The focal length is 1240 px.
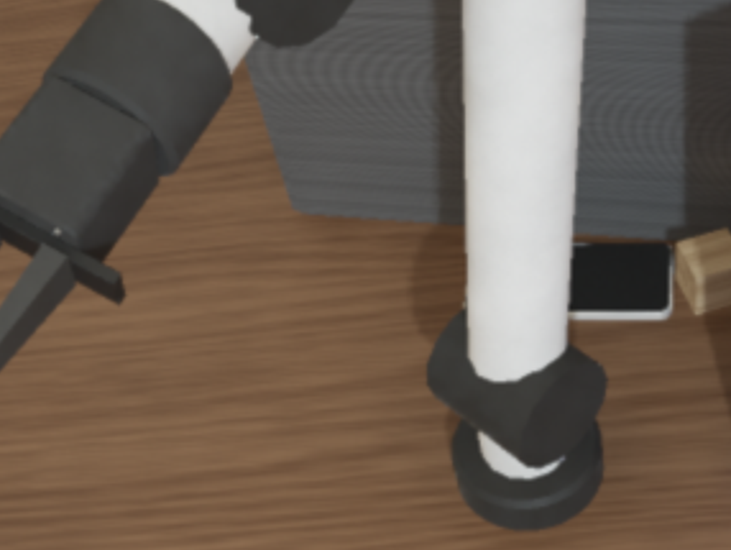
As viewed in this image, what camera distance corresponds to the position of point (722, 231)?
91.6 cm

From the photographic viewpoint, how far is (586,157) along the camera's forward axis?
93.7 cm

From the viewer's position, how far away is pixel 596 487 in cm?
81.7

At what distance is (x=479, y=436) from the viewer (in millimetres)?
806

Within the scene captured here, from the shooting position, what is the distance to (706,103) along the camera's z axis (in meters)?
0.869

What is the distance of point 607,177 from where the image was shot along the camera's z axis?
3.101ft

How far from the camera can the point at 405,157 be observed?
99.2cm

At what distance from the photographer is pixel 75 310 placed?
104.6 centimetres

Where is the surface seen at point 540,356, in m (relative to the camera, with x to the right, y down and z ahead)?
(0.103, 0.048, 0.727)

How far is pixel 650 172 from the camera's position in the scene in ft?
3.048

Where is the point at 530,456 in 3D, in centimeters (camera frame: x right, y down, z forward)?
(10.1, 11.1, 74.9)
